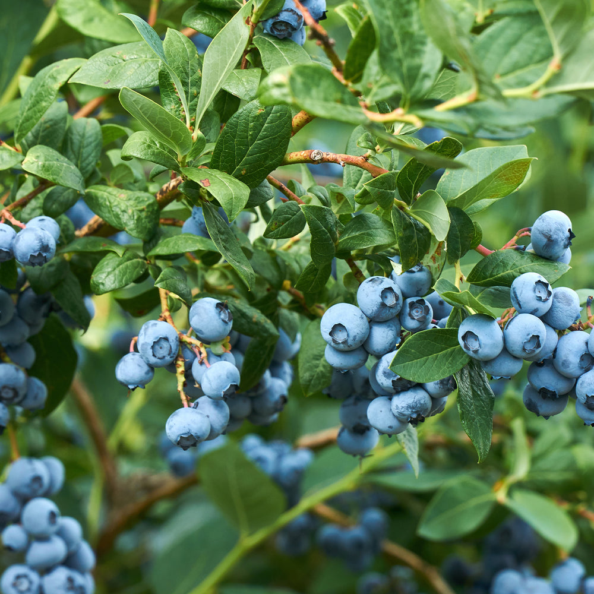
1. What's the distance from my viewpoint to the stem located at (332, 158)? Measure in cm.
roughly 32.8 cm
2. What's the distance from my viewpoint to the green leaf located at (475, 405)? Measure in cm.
roughly 32.0 cm
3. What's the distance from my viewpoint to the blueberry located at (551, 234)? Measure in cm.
roughly 32.1 cm
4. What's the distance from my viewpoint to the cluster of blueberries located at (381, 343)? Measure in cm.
roughly 32.4 cm
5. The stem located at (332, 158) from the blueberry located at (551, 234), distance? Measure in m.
roughly 0.074 m
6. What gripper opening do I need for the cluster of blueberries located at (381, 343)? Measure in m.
roughly 0.042 m
